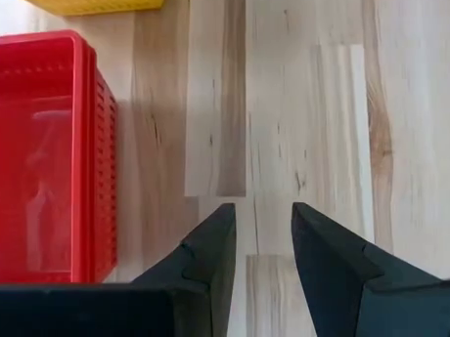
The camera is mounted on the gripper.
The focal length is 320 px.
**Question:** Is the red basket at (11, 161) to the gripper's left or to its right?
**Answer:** Left.

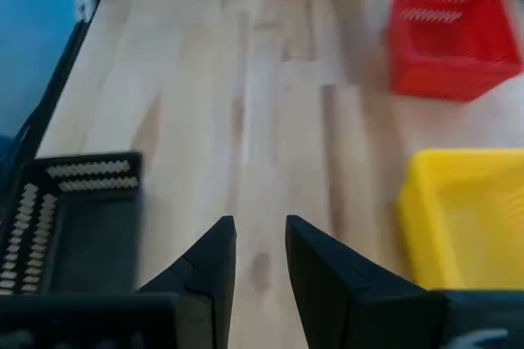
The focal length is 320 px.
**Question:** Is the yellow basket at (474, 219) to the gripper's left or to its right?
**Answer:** Right.

